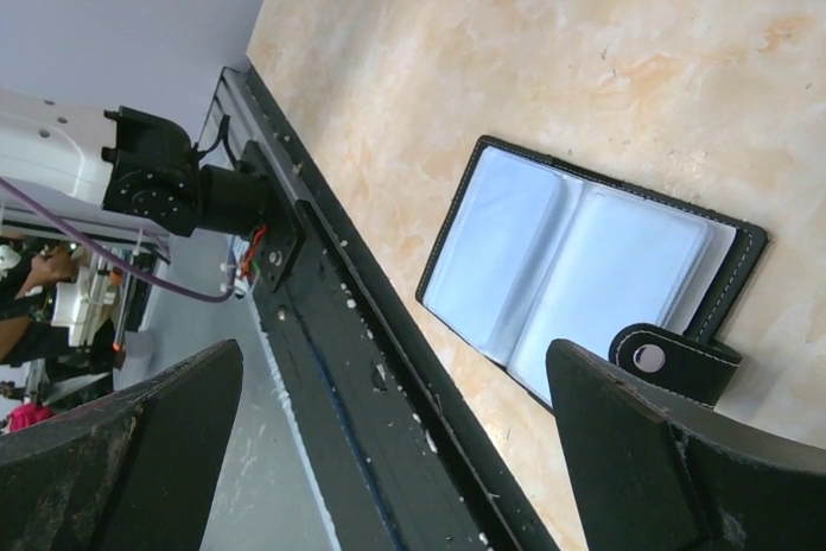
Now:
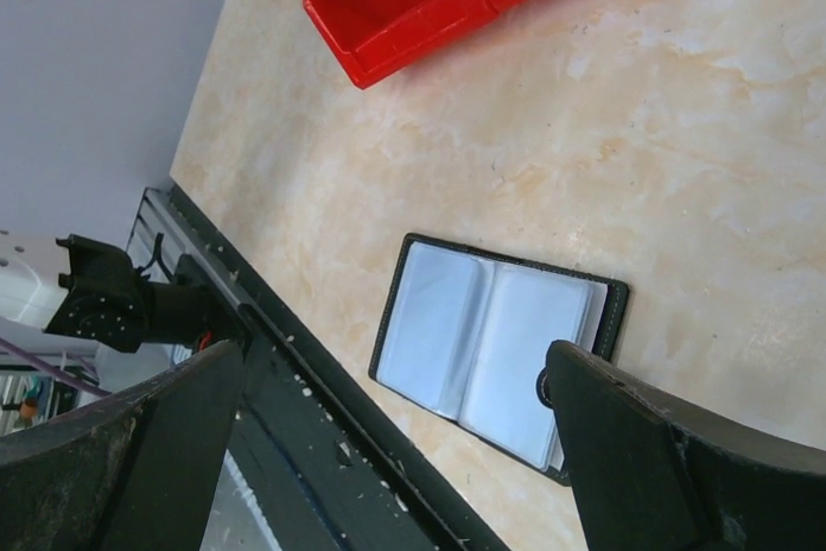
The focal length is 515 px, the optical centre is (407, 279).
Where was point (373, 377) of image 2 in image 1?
[419, 299]
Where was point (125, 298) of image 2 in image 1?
[174, 176]
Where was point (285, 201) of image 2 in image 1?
[353, 88]
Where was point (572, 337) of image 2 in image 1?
[670, 294]
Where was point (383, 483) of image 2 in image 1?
[415, 417]
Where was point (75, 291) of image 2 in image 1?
[120, 166]
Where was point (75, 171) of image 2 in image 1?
[153, 42]
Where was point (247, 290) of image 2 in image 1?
[308, 185]
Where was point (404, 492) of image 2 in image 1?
[436, 430]
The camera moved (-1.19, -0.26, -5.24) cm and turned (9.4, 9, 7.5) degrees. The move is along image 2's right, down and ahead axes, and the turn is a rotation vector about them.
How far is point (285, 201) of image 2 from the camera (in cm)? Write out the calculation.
In image 1: (353, 88)
Lens distortion: small
Without the rotation = (353, 88) rotated by (-9.4, -9, -7.5) degrees = (255, 188)
Shift in x = 255 - 285 = -30 px
Pixels from centre = 255 - 407 = -152 px
Depth = (focal length · move right - pixels from centre · move ahead) / shift = (515 · (-1.19) - (-152) · (-5.24)) / (-30) = (-612.85 - 796.48) / (-30) = -1409.33 / (-30) = 47.0 cm
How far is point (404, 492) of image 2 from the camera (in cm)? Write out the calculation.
In image 1: (436, 430)
Lens distortion: small
Without the rotation = (436, 430) rotated by (-9.4, -9, -7.5) degrees = (381, 527)
Shift in y = 527 - 492 = 35 px
Pixels from centre = 527 - 279 = 248 px
Depth = (focal length · move down - pixels from centre · move ahead) / shift = (515 · (-0.26) - 248 · (-5.24)) / 35 = (-133.9 - (-1299.52)) / 35 = 1165.62 / 35 = 33.3 cm
